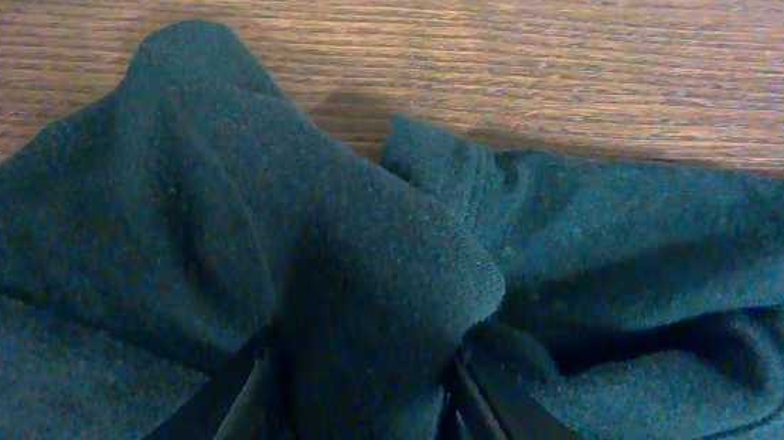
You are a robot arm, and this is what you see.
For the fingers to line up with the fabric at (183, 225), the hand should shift 39 mm to the left.
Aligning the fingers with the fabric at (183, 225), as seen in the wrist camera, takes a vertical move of 21 mm up.
